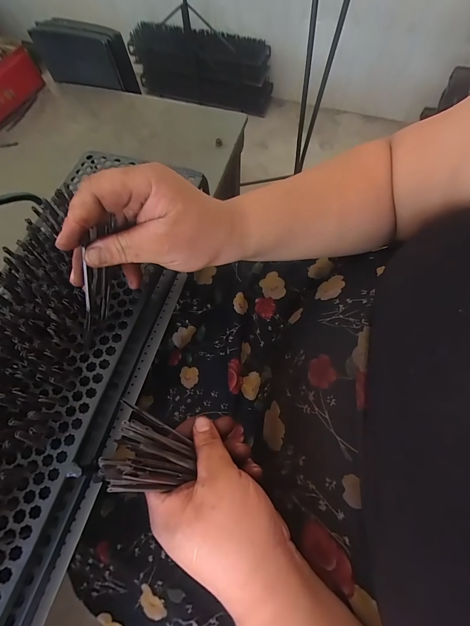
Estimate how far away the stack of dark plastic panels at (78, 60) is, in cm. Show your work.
Opposite edges: (28, 30), (141, 93)
Real span ~ 22.5 cm
Span in the image = sqrt((141 - 28)**2 + (93 - 30)**2) = 129 px
Focal length ~ 300 px
Depth = focal length * real span / span in the image = 300 * 22.5 / 129 = 52.3 cm
